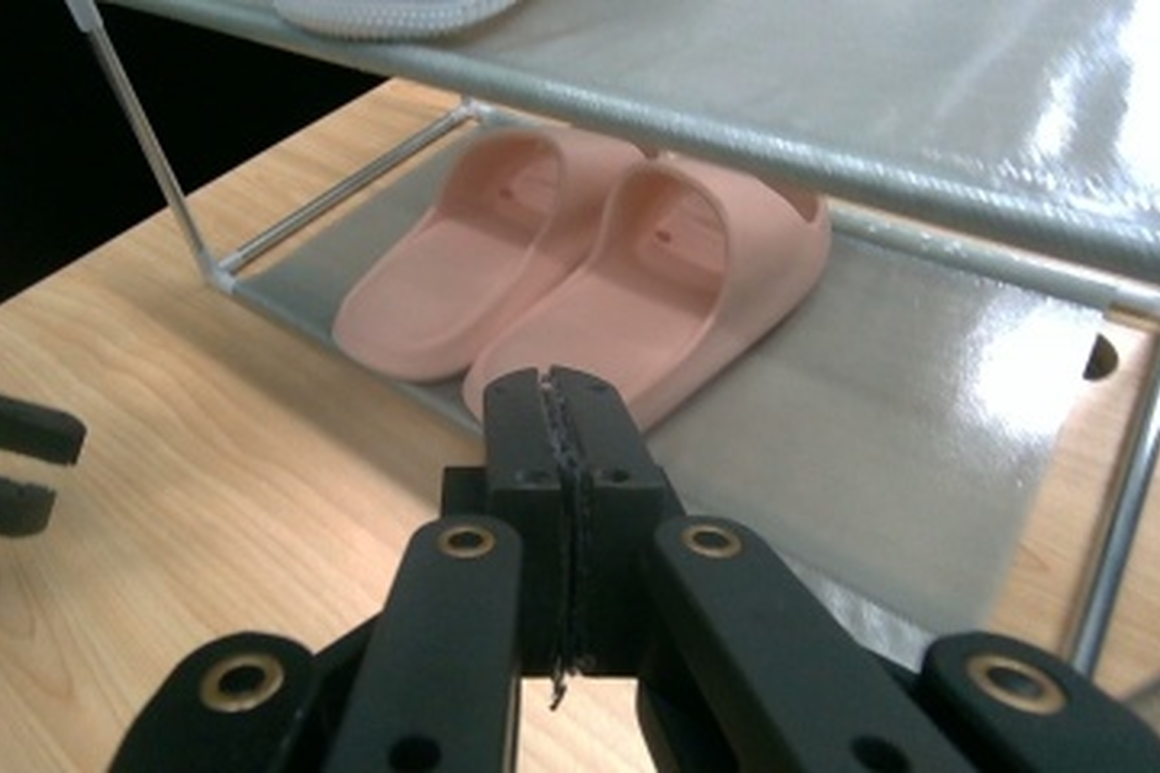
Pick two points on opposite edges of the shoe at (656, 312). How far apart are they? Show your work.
Physical size: about 9.1 cm
Endpoints: (590, 259), (722, 366)
Size in the image = sqrt((722 - 590)^2 + (366 - 259)^2) = 170 px
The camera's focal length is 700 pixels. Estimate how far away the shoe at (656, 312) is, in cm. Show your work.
Depth = focal length * physical size / size in the image = 700 * 9.1 / 170 = 37.5 cm
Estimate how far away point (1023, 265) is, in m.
0.380
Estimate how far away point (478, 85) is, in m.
0.201
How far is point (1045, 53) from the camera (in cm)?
17.6
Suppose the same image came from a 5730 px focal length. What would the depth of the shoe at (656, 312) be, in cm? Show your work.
Depth = focal length * physical size / size in the image = 5730 * 9.1 / 170 = 306.7 cm
